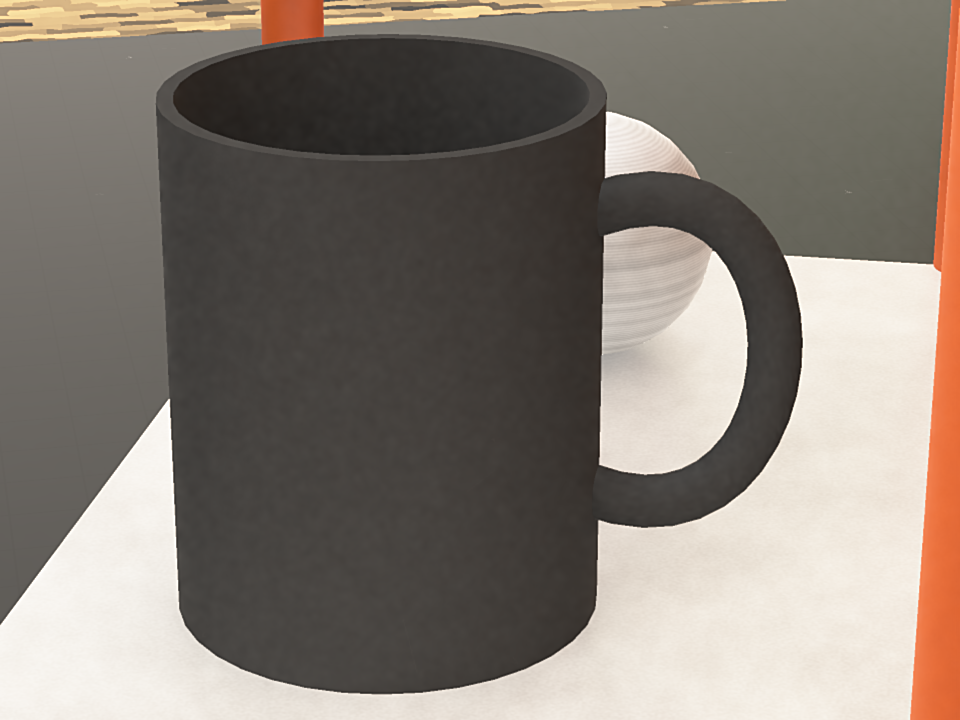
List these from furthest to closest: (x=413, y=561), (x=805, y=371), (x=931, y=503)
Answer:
(x=805, y=371), (x=413, y=561), (x=931, y=503)

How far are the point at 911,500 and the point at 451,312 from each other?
0.470 ft

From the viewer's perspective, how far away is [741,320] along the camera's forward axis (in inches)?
25.48

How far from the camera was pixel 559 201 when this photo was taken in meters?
0.46

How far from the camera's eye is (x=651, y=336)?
614mm

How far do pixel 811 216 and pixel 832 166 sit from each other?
0.05 m

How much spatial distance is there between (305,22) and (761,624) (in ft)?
0.82

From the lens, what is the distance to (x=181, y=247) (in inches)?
18.27

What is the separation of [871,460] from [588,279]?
0.12 meters

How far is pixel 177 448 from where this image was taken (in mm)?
485

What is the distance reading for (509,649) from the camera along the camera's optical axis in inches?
18.89

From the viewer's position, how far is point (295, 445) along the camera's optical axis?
1.508ft

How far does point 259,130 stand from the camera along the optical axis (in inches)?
19.94

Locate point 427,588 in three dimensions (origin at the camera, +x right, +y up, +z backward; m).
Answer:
(-0.009, -0.040, -0.468)

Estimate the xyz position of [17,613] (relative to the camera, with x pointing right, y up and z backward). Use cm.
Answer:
(-8.8, -4.8, -50.4)

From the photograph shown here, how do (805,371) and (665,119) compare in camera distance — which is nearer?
(805,371)

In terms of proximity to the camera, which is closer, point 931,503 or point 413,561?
point 931,503

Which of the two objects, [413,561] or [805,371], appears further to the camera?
[805,371]

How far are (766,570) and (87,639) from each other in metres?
0.13

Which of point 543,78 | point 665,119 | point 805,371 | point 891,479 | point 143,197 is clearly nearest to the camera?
point 543,78

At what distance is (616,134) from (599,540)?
4.39 inches

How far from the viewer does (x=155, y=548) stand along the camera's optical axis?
0.53m

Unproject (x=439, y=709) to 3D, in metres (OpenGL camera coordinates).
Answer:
(-0.007, -0.062, -0.470)
